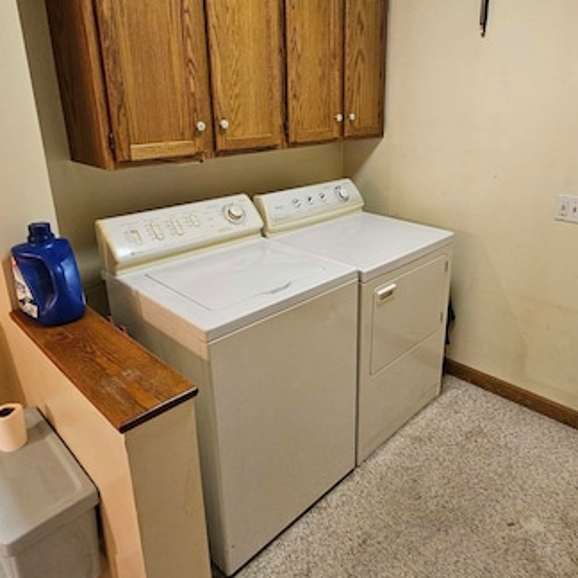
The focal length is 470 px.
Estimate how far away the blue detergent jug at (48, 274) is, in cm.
133.2
